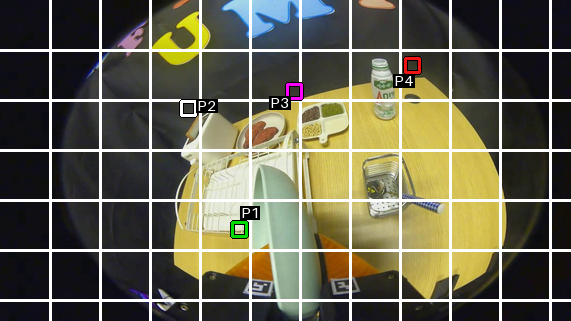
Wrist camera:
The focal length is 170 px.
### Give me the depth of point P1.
402 millimetres

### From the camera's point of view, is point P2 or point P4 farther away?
point P2

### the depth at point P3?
684 millimetres

